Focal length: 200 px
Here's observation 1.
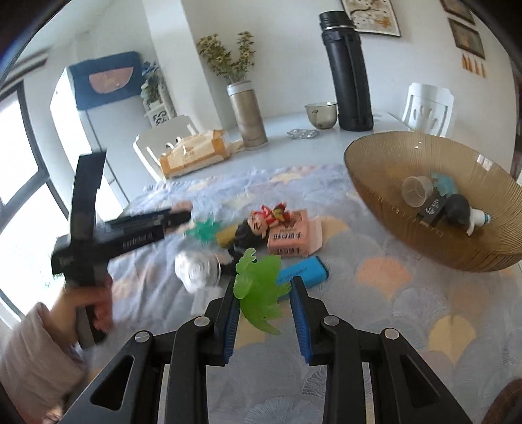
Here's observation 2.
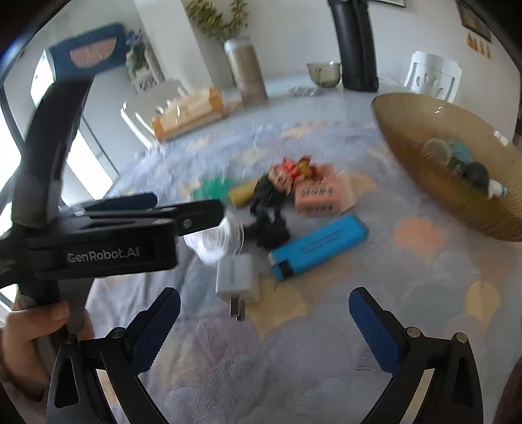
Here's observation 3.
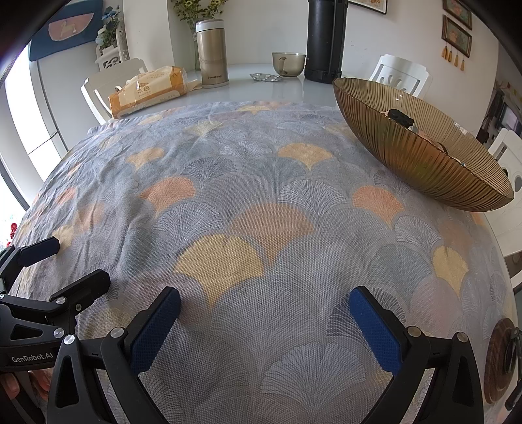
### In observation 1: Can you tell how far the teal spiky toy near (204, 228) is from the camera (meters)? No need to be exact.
about 0.27 m

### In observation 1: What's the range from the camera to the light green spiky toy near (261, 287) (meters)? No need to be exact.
about 0.11 m

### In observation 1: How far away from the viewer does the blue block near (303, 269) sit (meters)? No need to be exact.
about 0.18 m

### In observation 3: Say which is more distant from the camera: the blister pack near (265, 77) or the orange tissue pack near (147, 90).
the blister pack

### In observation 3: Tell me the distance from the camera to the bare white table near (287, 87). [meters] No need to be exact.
about 0.39 m

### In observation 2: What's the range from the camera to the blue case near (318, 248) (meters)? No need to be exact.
about 0.15 m

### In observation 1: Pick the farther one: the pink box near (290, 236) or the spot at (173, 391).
the pink box near (290, 236)

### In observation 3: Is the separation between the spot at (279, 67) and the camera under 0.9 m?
yep

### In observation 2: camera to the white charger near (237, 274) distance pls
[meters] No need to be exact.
about 0.13 m

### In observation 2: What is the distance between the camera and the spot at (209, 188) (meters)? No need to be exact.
about 0.23 m

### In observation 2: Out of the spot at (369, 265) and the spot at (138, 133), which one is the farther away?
the spot at (138, 133)

